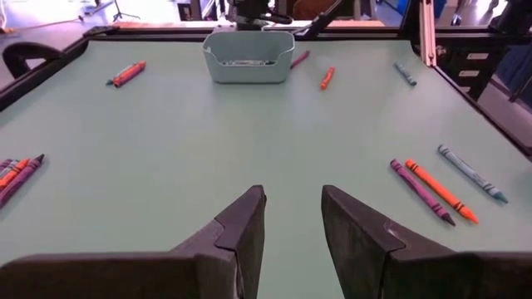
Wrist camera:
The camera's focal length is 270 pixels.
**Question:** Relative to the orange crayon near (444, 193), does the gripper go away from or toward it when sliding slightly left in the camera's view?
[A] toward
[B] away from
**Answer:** B

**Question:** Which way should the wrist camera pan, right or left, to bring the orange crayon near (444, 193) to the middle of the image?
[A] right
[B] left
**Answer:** A

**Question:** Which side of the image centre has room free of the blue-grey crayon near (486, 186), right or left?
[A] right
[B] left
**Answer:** B

